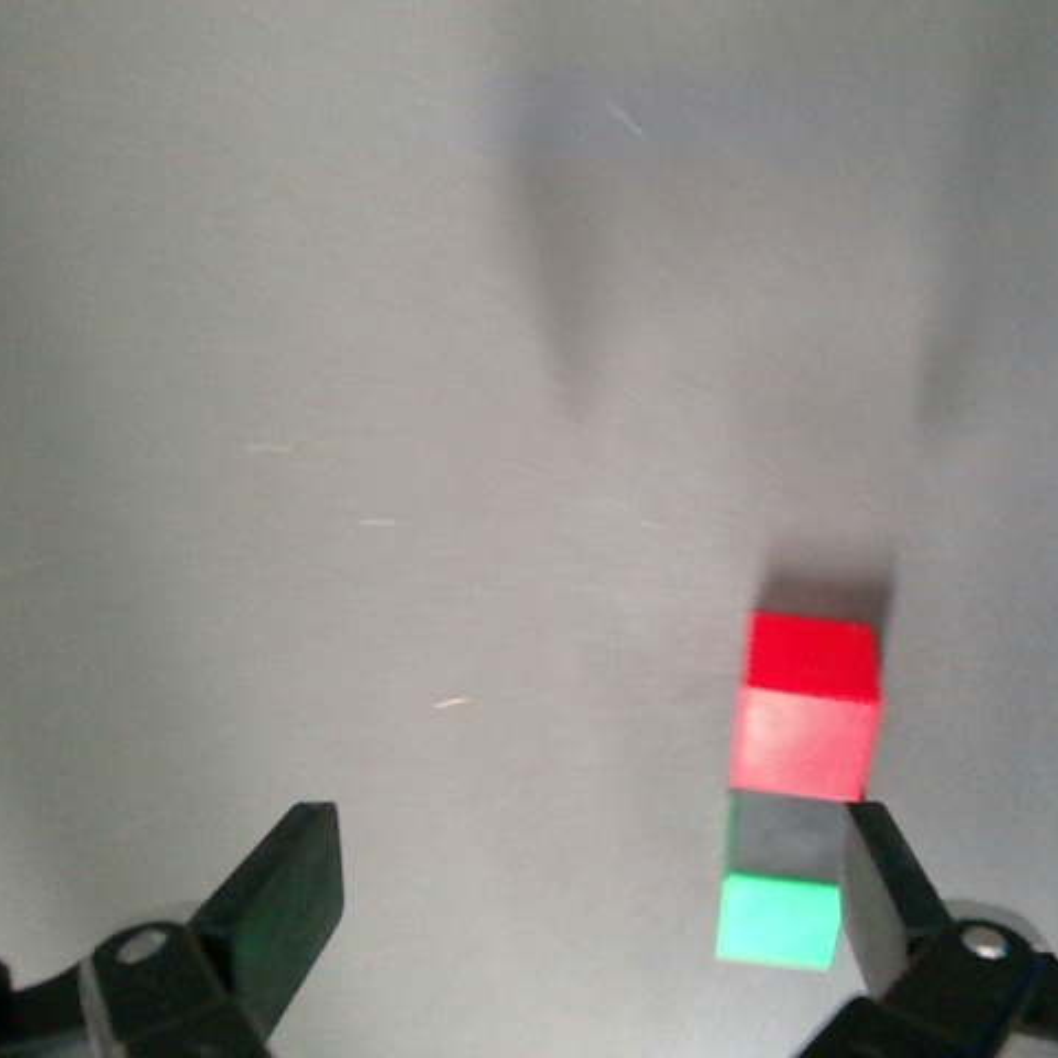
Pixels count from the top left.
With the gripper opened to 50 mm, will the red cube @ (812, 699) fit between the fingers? yep
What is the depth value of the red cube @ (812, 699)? 209 mm
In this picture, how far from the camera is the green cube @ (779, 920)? 263 mm
